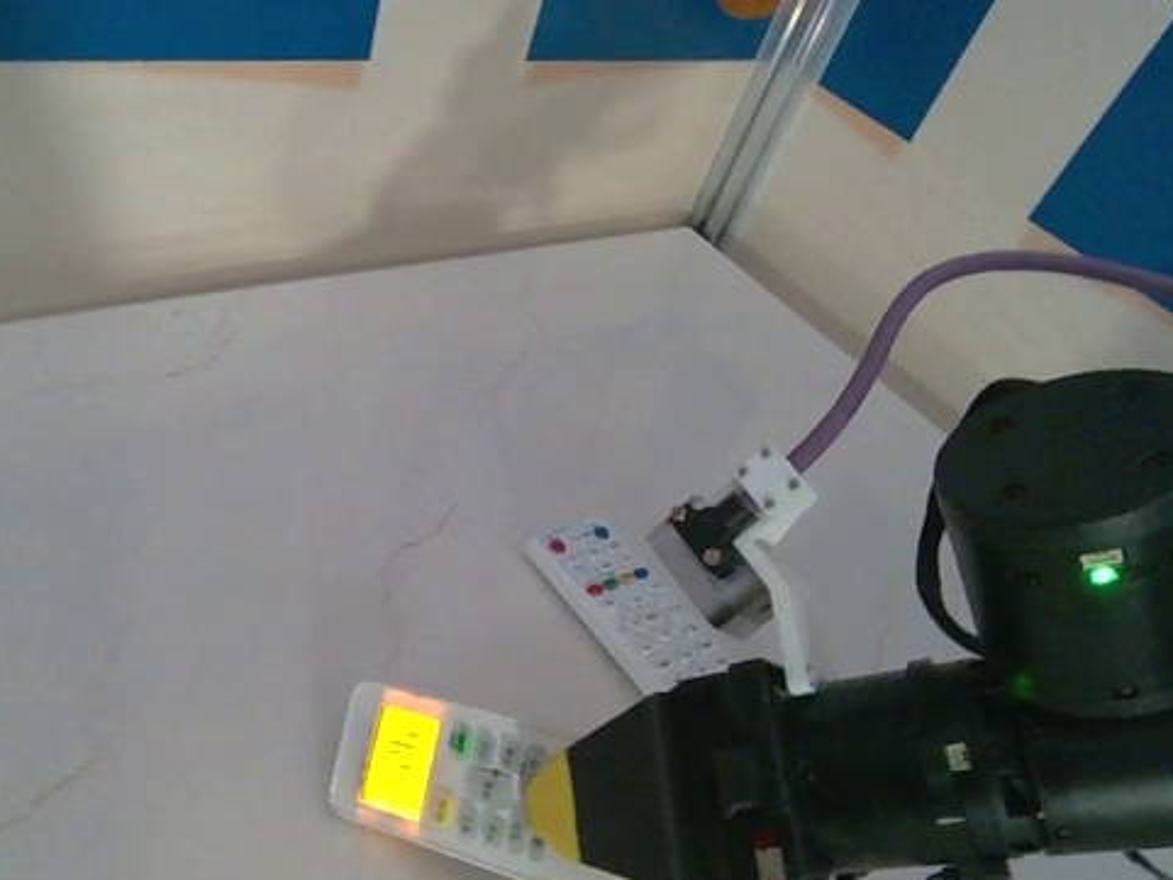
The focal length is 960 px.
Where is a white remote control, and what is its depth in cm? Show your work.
Pixel: (447, 781)
Edges: (477, 865), (528, 728)
Size in pixels = sqrt((528 - 477)^2 + (865 - 728)^2) = 146 px
Actual size: about 5.2 cm
Distance from the camera = focal length * actual size / size in pixels = 960 * 5.2 / 146 = 34.2 cm
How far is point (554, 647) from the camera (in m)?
0.47
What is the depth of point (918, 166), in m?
0.73
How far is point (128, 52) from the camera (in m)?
0.49
